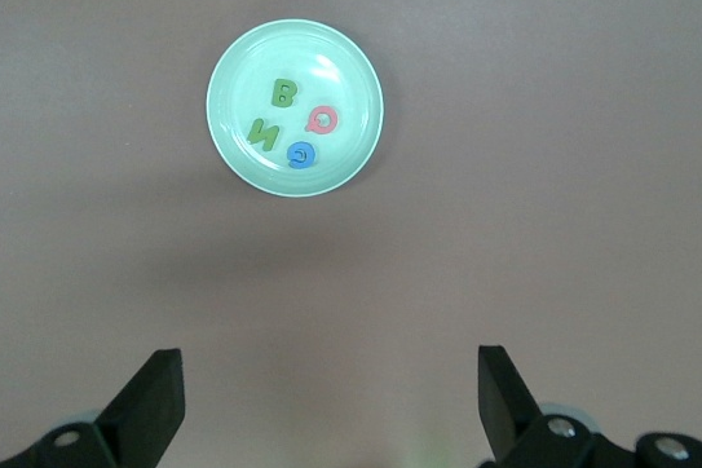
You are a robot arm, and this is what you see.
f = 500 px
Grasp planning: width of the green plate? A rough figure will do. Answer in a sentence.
Side to side, the width of the green plate is about 20 cm.
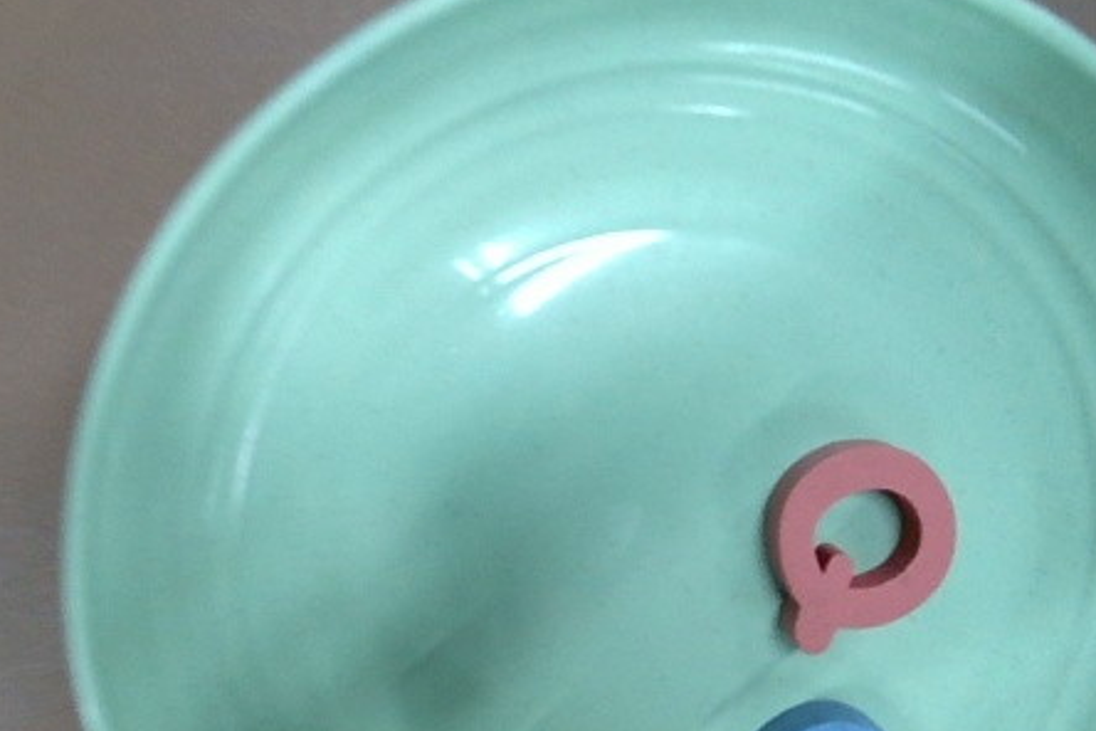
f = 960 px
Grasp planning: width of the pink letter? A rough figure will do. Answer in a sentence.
Side to side, the width of the pink letter is about 3 cm.
